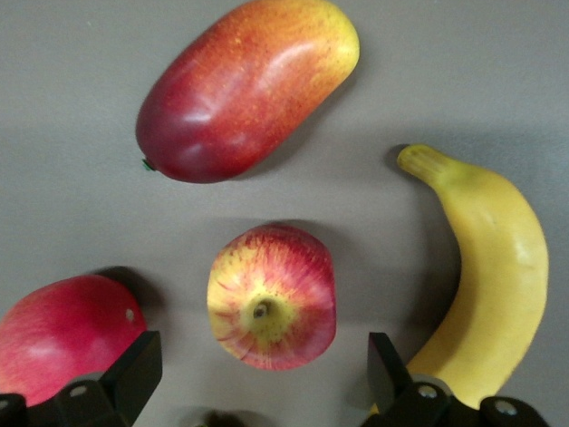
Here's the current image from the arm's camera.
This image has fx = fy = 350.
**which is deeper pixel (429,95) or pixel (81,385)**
Pixel (429,95)

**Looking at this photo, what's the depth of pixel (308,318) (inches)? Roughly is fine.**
6 inches

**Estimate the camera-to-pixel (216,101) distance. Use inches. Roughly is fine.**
6 inches

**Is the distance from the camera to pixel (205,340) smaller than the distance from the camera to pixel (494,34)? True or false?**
False

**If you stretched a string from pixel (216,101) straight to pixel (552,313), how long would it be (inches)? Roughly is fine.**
9 inches

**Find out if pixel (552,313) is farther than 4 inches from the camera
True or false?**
True

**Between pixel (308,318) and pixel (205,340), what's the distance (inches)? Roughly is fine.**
4 inches

